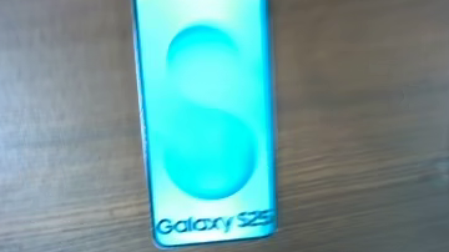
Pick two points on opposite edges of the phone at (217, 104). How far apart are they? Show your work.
Real span ≈ 7.1 cm
Endpoints: (142, 109), (272, 102)
Span in the image = √((272 - 142)² + (109 - 102)²) = 130 px
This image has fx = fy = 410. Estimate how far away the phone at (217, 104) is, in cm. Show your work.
Depth = focal length × real span / span in the image = 410 × 7.1 / 130 = 22.4 cm
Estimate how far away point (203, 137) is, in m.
0.22
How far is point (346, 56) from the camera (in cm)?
23.5
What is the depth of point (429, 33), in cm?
24.2
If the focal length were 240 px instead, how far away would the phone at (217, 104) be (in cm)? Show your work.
Depth = focal length × real span / span in the image = 240 × 7.1 / 130 = 13.1 cm
